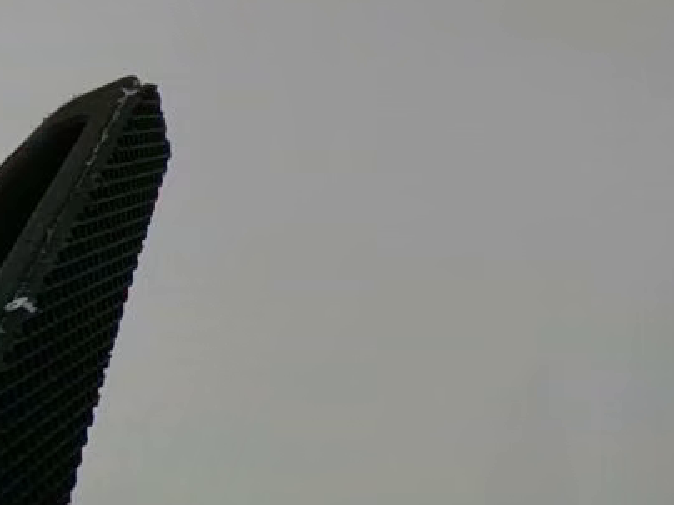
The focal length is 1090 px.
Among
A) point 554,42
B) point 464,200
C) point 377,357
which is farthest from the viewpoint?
point 554,42

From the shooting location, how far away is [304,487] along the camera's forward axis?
0.840 ft

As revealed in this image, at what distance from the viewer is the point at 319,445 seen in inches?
10.39

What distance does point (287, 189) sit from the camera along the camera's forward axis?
1.093ft

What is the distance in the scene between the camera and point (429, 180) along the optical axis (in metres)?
0.331

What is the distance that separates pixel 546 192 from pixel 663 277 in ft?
0.155

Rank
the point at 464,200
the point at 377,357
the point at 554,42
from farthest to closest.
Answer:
the point at 554,42 → the point at 464,200 → the point at 377,357

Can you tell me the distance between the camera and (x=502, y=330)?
0.285 metres

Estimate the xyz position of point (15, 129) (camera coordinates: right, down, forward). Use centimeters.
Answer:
(-10.1, -4.0, 36.3)

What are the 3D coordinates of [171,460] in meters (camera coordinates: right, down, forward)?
(-0.037, 0.048, 0.265)

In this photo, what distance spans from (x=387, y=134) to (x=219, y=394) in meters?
0.111

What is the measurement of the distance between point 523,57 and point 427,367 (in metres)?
0.145

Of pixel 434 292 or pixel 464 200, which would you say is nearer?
pixel 434 292

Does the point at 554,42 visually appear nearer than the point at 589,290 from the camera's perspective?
No

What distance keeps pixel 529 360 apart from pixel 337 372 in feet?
0.159

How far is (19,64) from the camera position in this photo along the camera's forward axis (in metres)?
0.391

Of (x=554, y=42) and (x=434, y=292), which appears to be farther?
(x=554, y=42)

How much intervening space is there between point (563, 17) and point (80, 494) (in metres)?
0.240

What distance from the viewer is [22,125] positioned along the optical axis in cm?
36.4

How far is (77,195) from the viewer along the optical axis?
10.7cm

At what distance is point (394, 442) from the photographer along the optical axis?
0.263 meters

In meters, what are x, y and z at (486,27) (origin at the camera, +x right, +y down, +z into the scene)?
(0.055, -0.083, 0.393)
